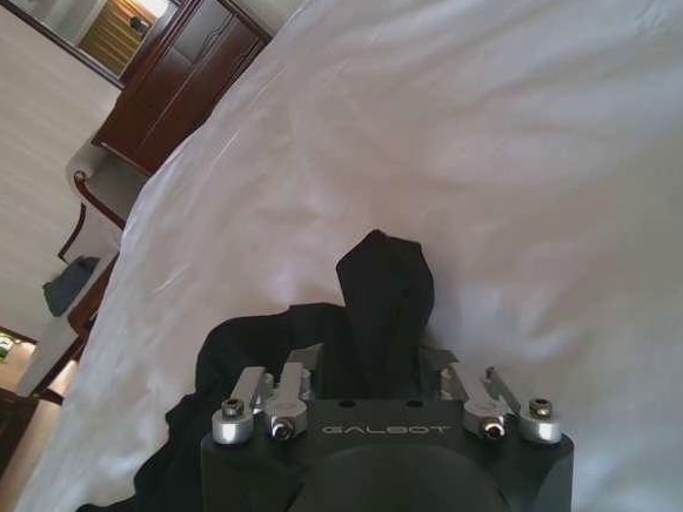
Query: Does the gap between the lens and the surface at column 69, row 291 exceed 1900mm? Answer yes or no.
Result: Yes.
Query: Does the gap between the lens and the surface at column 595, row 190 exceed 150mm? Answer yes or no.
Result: Yes.
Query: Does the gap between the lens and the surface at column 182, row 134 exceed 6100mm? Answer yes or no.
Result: No.
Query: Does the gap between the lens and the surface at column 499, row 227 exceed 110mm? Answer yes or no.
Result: Yes.
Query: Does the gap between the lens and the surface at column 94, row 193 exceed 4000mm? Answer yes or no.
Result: No.
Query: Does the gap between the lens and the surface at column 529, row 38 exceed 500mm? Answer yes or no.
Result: No.
